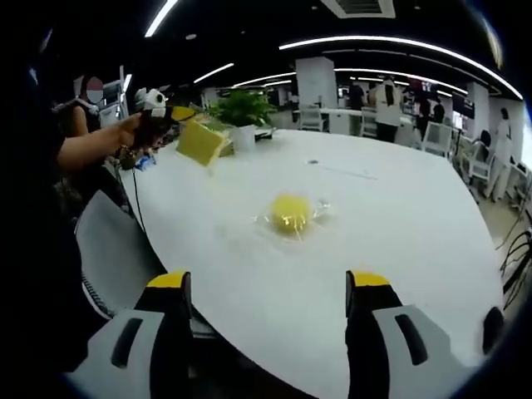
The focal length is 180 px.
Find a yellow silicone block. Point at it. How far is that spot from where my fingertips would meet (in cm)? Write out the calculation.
Where the fingertips would meet: pixel (281, 268), depth ≈ 12.8 cm
Yellow silicone block: pixel (291, 209), depth ≈ 34.5 cm
Forward = object depth - fingertip depth = 34.5 - 12.8 = 21.7 cm
Right of the fingertips ≈ 3.7 cm
Down from the fingertips ≈ -2.9 cm
Distance = sqrt(forward^2 + right^2 + down^2) = sqrt(21.7^2 + 3.7^2 + (-2.9)^2) = 22.2 cm
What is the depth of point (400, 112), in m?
1.79
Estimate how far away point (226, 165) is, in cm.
73.7
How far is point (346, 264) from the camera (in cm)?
25.3
